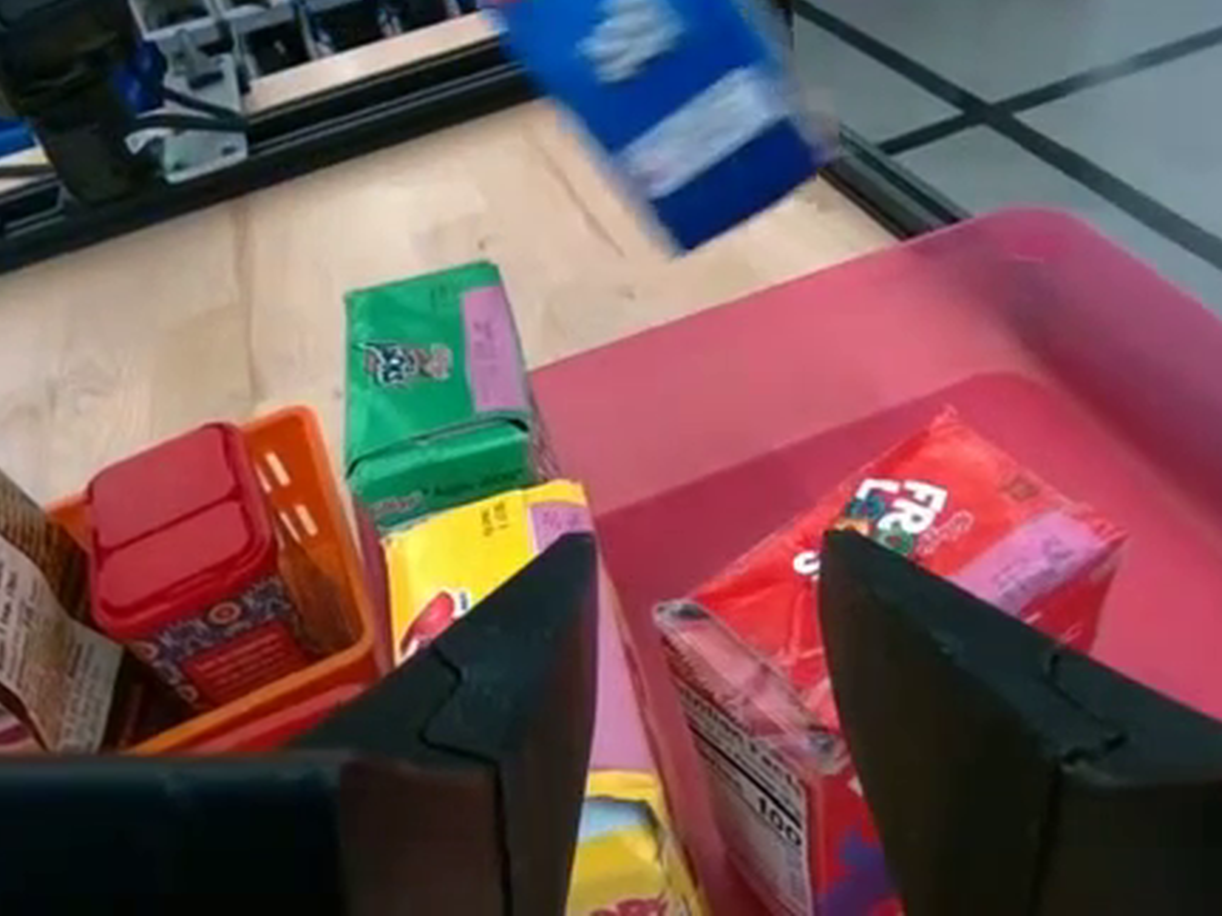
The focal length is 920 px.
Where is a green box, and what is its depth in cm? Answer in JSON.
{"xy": [446, 432], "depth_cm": 19.7}
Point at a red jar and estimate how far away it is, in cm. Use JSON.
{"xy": [199, 574], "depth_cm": 23.1}
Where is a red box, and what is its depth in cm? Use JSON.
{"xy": [948, 503], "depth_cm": 15.9}
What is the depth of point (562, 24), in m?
0.175
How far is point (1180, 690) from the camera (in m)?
0.251
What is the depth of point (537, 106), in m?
0.583
